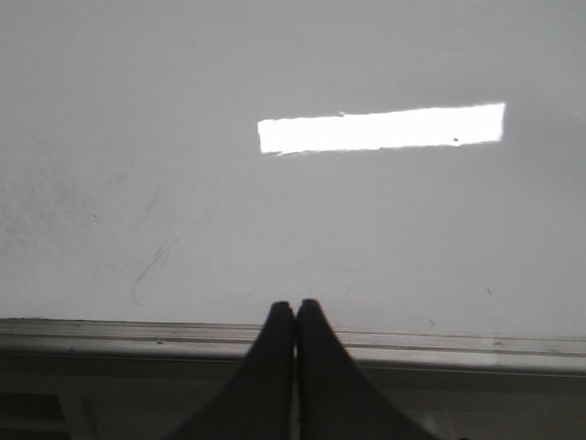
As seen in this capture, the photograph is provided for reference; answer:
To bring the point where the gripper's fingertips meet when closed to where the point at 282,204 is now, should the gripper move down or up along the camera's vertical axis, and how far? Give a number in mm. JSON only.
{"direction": "up", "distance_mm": 35}

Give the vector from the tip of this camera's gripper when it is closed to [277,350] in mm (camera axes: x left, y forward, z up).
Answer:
(4, -30, 4)

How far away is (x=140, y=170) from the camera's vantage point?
312mm

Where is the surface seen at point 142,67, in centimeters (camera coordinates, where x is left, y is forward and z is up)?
(11.6, 33.8, 10.7)

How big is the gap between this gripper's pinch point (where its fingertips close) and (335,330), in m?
0.154

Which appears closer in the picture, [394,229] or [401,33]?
[394,229]

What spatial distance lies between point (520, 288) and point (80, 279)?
0.271 meters

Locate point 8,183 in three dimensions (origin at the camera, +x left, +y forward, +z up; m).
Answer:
(0.205, 0.322, 0.019)

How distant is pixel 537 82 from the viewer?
0.968 ft

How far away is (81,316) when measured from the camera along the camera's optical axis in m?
0.286

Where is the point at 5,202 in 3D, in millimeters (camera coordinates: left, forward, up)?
(204, 317, 6)

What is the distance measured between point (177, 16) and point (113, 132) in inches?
4.09

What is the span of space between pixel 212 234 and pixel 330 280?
3.23 inches

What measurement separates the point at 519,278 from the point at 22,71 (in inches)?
15.04

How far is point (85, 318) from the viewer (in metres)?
0.285

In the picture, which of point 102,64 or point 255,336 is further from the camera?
point 102,64

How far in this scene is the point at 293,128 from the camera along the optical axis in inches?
12.10

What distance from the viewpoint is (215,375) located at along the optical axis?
0.914 ft

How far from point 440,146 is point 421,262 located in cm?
7.8

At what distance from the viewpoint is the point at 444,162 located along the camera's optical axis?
0.942 ft

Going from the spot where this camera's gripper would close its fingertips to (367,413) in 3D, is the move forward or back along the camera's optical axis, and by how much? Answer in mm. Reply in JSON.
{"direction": "back", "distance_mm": 50}

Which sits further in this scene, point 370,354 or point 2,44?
point 2,44

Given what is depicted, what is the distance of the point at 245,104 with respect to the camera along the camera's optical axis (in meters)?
0.318

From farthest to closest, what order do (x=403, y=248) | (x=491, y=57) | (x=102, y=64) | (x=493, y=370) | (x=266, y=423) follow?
1. (x=102, y=64)
2. (x=491, y=57)
3. (x=403, y=248)
4. (x=493, y=370)
5. (x=266, y=423)

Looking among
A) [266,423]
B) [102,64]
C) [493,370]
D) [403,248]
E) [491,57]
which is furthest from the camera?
[102,64]

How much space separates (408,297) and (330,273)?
0.048 m

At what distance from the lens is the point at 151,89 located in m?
0.331
